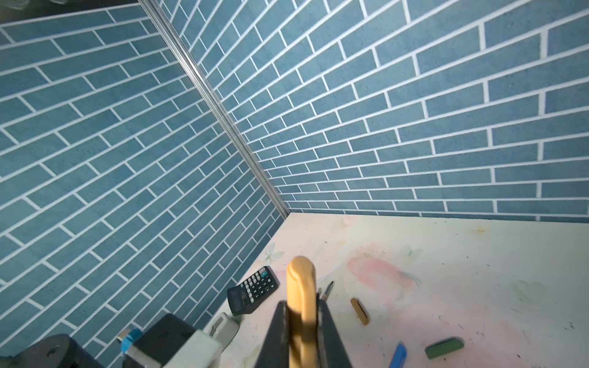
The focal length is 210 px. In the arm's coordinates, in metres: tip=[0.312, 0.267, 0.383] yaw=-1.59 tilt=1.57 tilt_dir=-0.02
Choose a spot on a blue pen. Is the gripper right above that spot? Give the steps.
Blue pen: pixel (399, 355)
Where the gripper would land: below the image
Offset right in the image ≈ 0.009 m
Offset up in the image ≈ 0.139 m
Image right, in the arm's axes = (cos(yaw), sin(yaw)) = (cos(-1.59), sin(-1.59)) = (-0.019, -1.000)
Image up, in the arm's axes = (-sin(yaw), cos(yaw)) = (1.000, -0.019)
Move = offset right * image right + offset up * image up = 0.009 * (-0.019, -1.000) + 0.139 * (1.000, -0.019) = (0.139, -0.012) m
Target = tip + move = (0.312, 0.267) + (0.139, -0.012) = (0.451, 0.255) m
Distance to move = sqrt(0.139^2 + (-0.012)^2) = 0.140 m
Lined up (within 0.02 m)? 0.140 >= 0.02, so no
